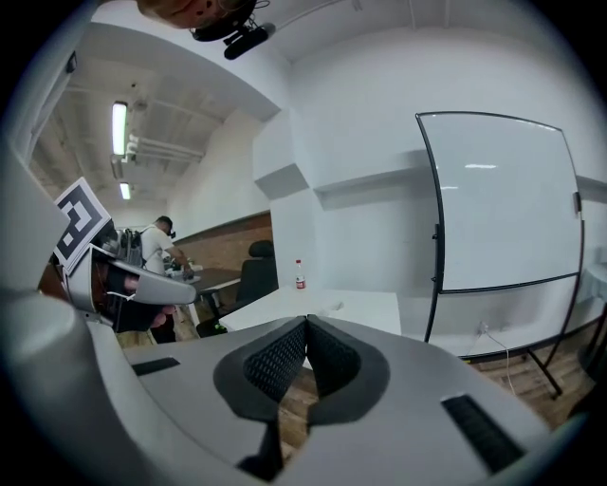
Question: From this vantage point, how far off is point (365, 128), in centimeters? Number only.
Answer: 73.0

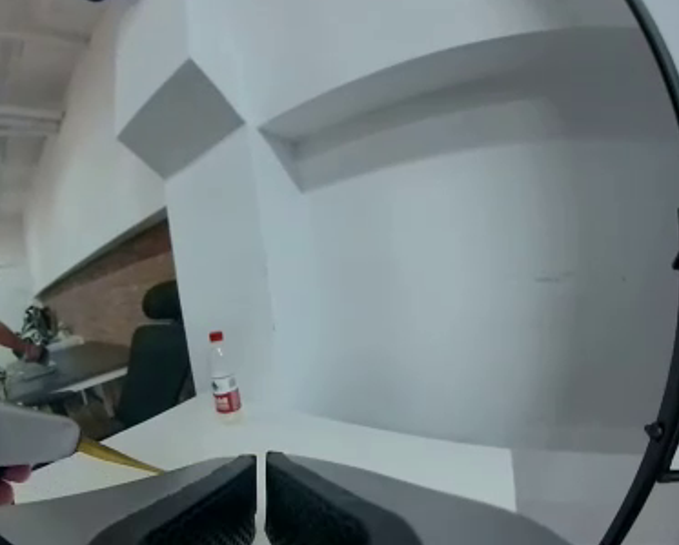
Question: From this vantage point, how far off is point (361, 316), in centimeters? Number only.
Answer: 71.4

